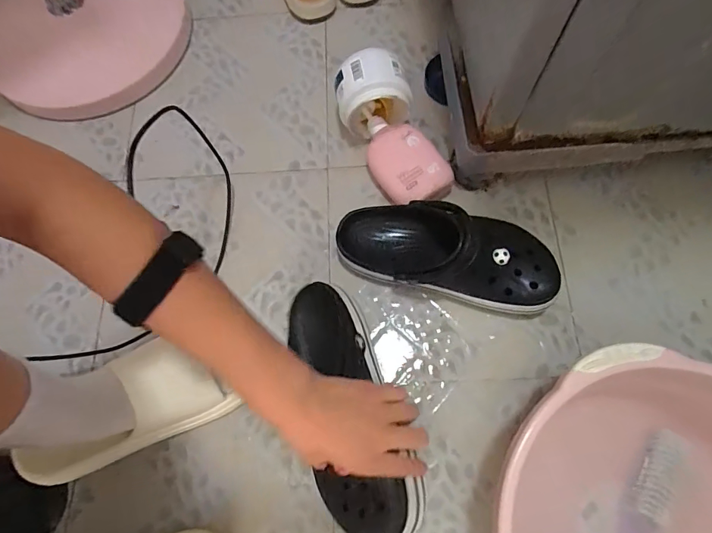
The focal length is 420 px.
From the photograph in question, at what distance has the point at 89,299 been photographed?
58.3cm

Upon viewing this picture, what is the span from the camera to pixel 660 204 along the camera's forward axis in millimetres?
576

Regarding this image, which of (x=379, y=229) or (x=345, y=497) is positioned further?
(x=379, y=229)

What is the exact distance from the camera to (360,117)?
613 millimetres

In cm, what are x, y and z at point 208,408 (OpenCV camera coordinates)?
(-16.8, 16.2, 48.3)

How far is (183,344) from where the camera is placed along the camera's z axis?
11.77 inches

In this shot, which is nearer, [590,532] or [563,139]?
[590,532]

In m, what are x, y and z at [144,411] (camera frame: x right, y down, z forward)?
(-0.229, 0.157, 0.458)

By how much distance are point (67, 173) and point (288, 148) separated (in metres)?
0.412

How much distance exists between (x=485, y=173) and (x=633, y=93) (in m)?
0.178

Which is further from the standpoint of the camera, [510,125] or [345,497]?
[510,125]

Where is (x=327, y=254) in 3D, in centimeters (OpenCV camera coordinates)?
(-3.8, -1.6, 56.9)

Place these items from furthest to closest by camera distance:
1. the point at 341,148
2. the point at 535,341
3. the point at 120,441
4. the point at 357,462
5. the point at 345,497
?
the point at 341,148 > the point at 535,341 > the point at 120,441 > the point at 345,497 > the point at 357,462

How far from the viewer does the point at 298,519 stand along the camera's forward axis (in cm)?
47.3

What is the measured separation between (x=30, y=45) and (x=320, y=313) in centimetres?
85.0

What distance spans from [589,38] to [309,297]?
370 mm

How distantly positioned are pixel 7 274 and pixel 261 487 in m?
0.490

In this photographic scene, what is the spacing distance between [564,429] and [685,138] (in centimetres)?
36.9

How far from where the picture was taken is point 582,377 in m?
0.377

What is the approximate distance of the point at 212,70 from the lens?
0.684 m

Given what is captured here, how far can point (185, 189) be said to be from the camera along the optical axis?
599 millimetres

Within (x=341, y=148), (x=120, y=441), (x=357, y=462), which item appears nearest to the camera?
(x=357, y=462)

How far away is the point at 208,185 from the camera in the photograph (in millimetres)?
612
